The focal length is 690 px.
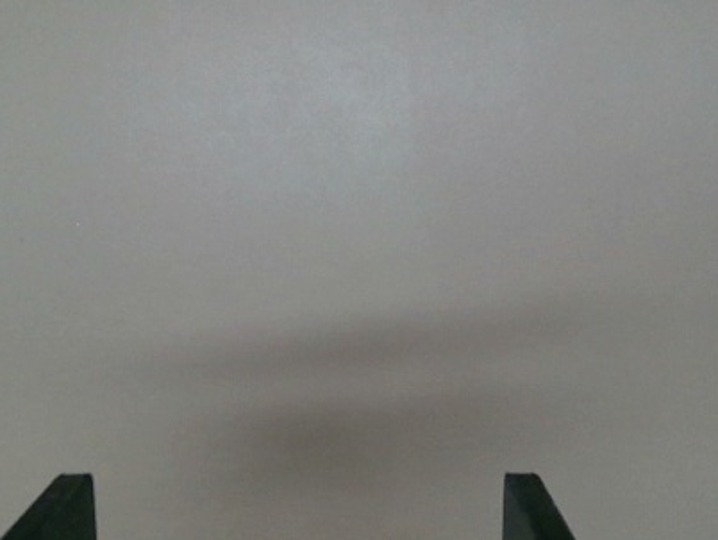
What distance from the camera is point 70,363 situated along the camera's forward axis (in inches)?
21.66

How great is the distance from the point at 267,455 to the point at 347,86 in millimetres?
296

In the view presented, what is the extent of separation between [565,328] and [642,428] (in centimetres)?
10.1

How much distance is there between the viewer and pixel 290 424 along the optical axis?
557 mm

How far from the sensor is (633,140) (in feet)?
1.738

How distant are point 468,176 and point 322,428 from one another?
22.9 centimetres

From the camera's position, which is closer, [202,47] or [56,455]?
[202,47]

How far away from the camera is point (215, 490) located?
0.563 meters

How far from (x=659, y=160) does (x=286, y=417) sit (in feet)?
1.158

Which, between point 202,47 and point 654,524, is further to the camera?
point 654,524

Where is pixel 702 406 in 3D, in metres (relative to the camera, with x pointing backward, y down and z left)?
(-0.556, 0.107, -0.270)

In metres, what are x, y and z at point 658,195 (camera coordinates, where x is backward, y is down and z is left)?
(-0.535, -0.058, -0.231)

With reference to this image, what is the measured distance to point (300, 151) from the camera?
530 millimetres

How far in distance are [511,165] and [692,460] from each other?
0.901ft

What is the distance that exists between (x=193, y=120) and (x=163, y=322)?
160 mm

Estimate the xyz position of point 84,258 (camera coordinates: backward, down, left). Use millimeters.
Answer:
(-540, -9, 216)

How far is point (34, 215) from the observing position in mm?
535

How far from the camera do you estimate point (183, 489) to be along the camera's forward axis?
0.563 meters

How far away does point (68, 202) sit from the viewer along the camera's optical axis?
534 millimetres

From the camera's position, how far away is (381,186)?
533mm

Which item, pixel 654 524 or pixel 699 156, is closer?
pixel 699 156
